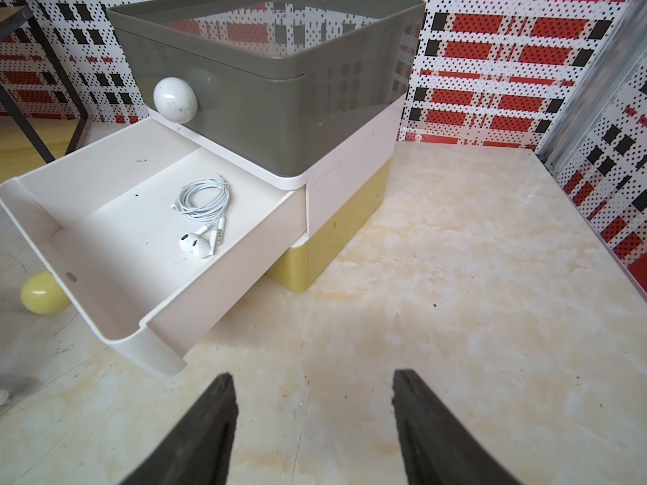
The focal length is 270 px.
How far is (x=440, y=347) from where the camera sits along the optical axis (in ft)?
0.916

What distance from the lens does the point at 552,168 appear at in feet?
1.736

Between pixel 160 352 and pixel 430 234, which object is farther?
pixel 430 234

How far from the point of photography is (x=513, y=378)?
264 mm

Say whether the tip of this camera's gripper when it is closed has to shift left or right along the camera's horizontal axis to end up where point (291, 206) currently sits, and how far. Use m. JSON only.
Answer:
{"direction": "left", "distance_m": 0.022}

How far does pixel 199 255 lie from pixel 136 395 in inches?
5.18

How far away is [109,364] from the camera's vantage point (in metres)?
0.251

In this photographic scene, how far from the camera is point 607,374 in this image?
271 mm

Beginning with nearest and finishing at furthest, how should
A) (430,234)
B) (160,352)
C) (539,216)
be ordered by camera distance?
(160,352)
(430,234)
(539,216)

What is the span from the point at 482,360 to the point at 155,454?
292mm

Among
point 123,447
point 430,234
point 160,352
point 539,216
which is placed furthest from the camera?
point 539,216

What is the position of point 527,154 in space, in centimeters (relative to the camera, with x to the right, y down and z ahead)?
(38.3, -15.5, 52.7)

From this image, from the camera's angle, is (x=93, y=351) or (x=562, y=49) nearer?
(x=93, y=351)

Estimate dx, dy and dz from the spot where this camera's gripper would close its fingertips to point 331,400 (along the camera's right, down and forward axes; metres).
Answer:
(0.011, 0.081, 0.147)

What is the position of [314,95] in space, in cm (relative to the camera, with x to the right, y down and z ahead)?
(-0.6, -8.9, 17.6)

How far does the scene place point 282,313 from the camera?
294 mm

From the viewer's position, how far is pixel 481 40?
0.432 metres

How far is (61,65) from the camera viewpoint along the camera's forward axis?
1.604 ft

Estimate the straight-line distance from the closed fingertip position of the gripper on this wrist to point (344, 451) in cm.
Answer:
16.5

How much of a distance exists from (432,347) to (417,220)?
6.89 inches

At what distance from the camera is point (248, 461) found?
212 millimetres

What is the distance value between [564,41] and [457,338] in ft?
1.516

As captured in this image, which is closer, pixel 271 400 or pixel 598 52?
pixel 271 400

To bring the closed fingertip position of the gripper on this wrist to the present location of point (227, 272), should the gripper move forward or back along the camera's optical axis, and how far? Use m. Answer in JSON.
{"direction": "forward", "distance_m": 0.087}

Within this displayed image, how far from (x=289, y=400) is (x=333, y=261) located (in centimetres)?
15.4

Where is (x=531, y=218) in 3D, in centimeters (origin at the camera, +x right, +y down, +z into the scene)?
(29.9, -3.2, 40.6)

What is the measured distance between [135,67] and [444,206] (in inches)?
16.00
